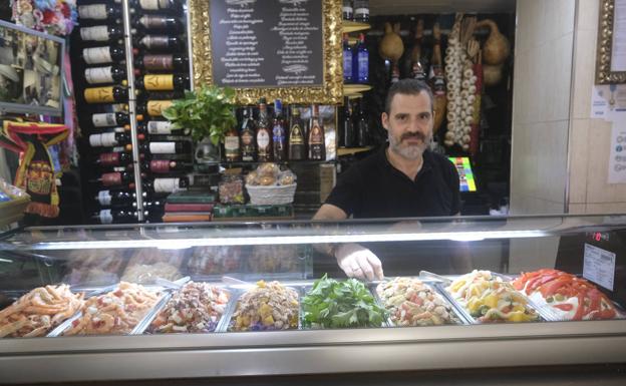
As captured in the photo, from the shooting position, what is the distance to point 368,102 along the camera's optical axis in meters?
3.78

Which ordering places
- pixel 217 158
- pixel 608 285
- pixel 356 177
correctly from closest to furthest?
pixel 608 285, pixel 356 177, pixel 217 158

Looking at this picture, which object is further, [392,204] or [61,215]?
[61,215]

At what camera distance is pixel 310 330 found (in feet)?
3.65

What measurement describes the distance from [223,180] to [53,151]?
1300mm

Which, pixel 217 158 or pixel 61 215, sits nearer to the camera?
pixel 217 158

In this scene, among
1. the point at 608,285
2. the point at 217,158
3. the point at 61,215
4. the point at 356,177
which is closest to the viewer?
the point at 608,285

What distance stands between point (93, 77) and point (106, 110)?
1.28 feet

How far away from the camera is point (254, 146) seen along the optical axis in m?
3.06

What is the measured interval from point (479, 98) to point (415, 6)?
3.03ft

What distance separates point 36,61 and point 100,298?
67.2 inches

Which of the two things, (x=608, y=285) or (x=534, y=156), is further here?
(x=534, y=156)

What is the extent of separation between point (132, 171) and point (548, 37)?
342 centimetres

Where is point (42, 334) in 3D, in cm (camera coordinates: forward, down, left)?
(138, 45, 85)

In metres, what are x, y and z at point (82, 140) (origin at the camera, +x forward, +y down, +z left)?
(3.97, -0.47, 2.09)

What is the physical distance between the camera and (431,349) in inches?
41.8

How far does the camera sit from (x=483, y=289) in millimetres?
1537

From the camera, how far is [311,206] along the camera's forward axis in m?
3.19

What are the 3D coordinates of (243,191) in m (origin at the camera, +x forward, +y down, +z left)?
(3.00, -0.01, 0.48)

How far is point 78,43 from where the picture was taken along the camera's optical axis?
3.81 meters

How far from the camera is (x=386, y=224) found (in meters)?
1.53

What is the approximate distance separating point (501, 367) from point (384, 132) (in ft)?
9.37

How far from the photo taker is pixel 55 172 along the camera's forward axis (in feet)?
10.3
